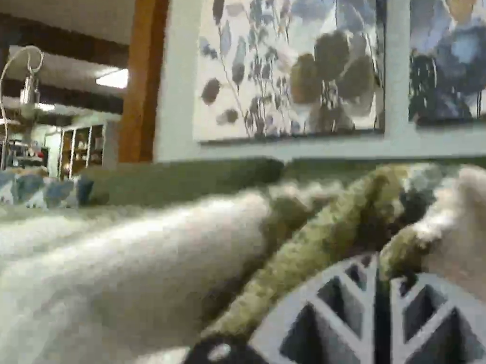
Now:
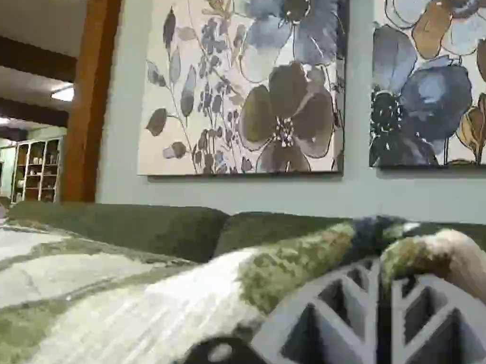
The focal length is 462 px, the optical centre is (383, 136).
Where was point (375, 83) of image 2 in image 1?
[413, 46]
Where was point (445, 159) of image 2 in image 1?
[478, 112]
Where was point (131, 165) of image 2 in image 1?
[186, 132]
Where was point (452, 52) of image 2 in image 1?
[483, 14]
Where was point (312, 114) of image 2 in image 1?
[355, 77]
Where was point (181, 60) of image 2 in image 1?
[231, 33]
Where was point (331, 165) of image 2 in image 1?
[373, 123]
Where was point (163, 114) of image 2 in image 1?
[216, 84]
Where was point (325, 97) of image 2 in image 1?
[367, 60]
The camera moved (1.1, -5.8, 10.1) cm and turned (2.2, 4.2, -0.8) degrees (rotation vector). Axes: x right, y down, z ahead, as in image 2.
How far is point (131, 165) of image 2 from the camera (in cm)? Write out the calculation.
Same point in image 1: (186, 132)
Lens distortion: too large to triangulate
Estimated depth ~ 152.8 cm
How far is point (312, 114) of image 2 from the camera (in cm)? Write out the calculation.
Same point in image 1: (355, 77)
Lens distortion: small
Without the rotation = (355, 77) rotated by (-2.2, -4.2, 0.8) degrees = (322, 94)
Shift in y = 94 - 114 = -20 px
Pixels from centre = 94 - 136 = -42 px
Depth = (focal length * move down - pixels from centre * move ahead) / shift = (462 * (-5.8) - (-42) * 10.1) / (-20) = (-2679.6 - (-424.2)) / (-20) = -2255.4 / (-20) = 112.8 cm
